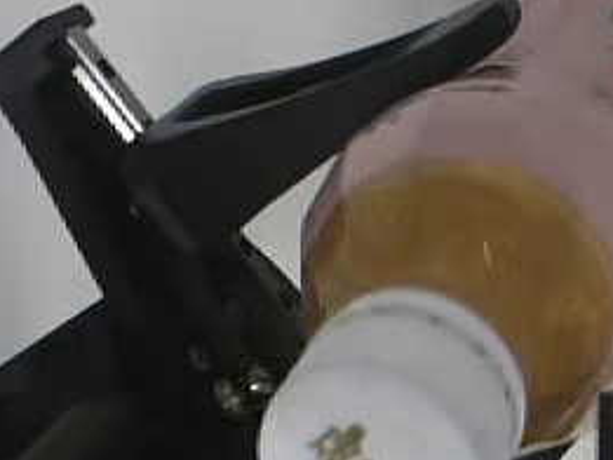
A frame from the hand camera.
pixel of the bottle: (557, 219)
